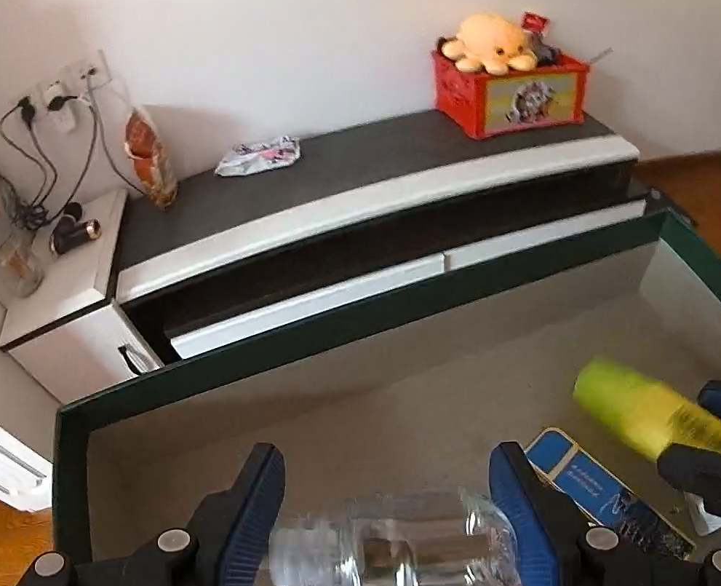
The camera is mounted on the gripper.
Could you estimate how far the point at column 575, row 6 is from the camera? Report lengths in cm. Return JSON.

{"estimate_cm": 95.6}

What's the depth of the point at column 244, row 185 in this frame? Report lengths in cm. Return JSON.

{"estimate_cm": 93.1}

What is the distance between the camera and the point at column 568, row 297? Report lengths in cm. Return JSON.

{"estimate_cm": 18.8}

Quick one: depth of the point at column 606, row 383? Report lengths in cm. Return JSON.

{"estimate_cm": 15.1}

